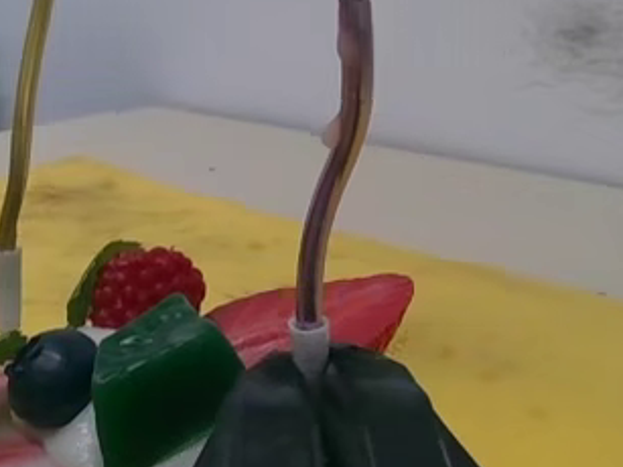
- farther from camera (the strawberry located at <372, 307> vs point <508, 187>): point <508, 187>
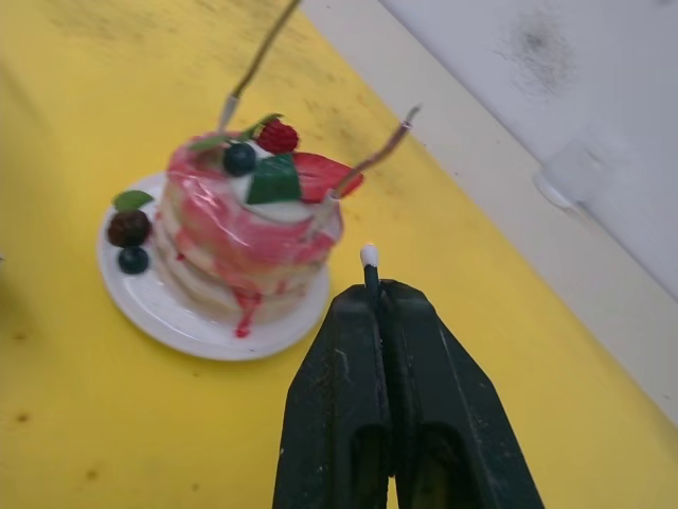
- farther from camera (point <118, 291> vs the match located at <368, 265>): point <118, 291>
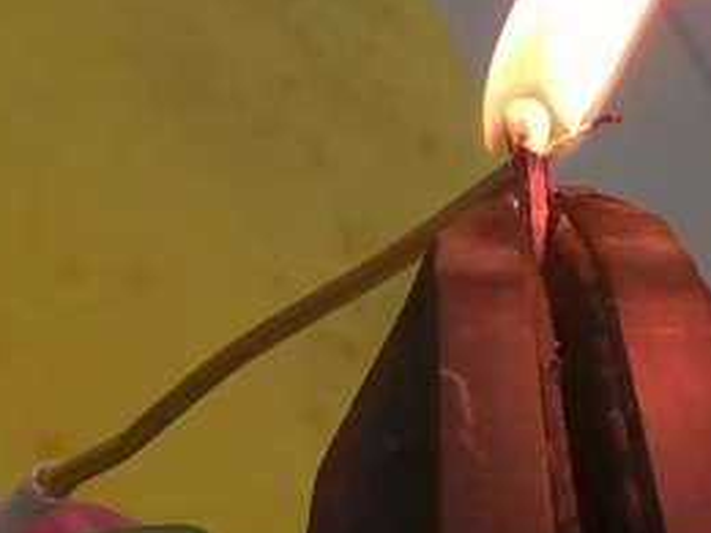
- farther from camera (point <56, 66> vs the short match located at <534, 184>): point <56, 66>
